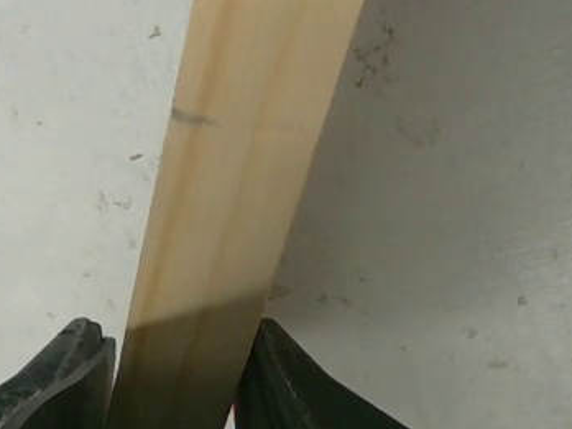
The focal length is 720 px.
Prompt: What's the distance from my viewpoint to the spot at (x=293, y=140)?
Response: About 105 millimetres

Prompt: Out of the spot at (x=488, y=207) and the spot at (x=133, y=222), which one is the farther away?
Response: The spot at (x=133, y=222)

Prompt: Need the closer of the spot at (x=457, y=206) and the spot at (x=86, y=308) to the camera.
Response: The spot at (x=457, y=206)

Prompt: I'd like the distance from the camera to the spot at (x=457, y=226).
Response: About 424 millimetres

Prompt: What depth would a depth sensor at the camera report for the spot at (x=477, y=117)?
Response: About 400 millimetres

